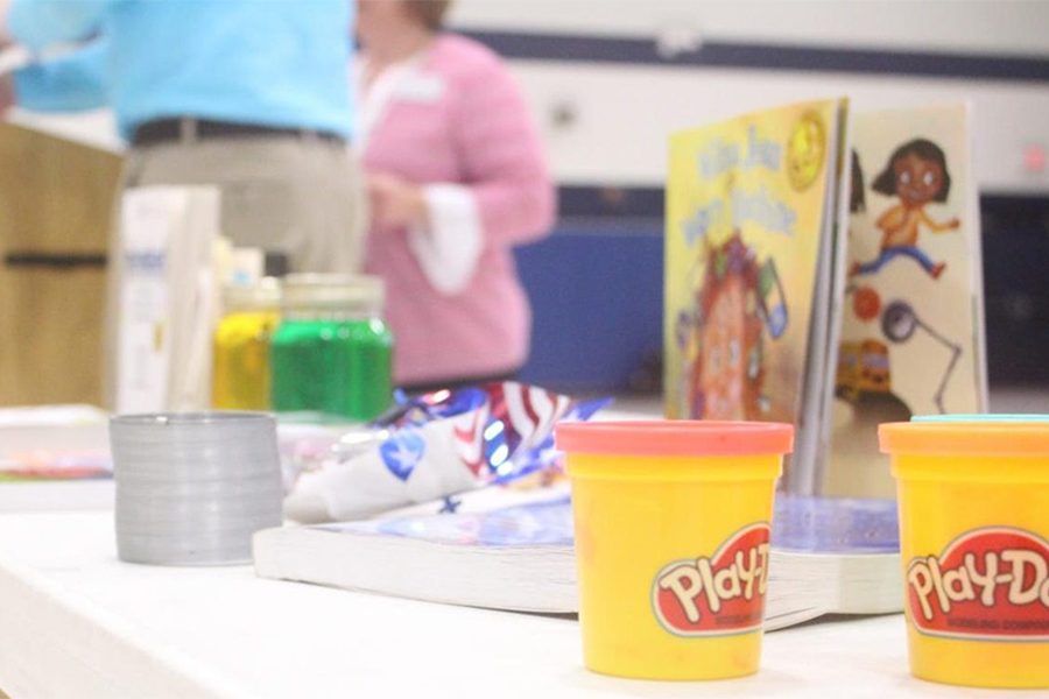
Identify the one closer to the camera: the glass jar with green liquid located at (332, 348) or the yellow play-doh container located at (673, 542). Tell me briefly. I'd say the yellow play-doh container.
Need to know the nearer one: the spot at (793, 563) or the spot at (725, 160). Tell me briefly. It's the spot at (793, 563).
In terms of distance from the camera, does the spot at (215, 111) exceed the jar lid located at (676, 438)? yes
What's the distance to the spot at (871, 591) from the camera position? Round it. Tell me briefly. Depth: 34 inches.
How far apart, point to point, are the jar lid located at (676, 438) and the glass jar with green liquid located at (332, 348)? Round it. Tell me briefly. Estimated: 29 inches.
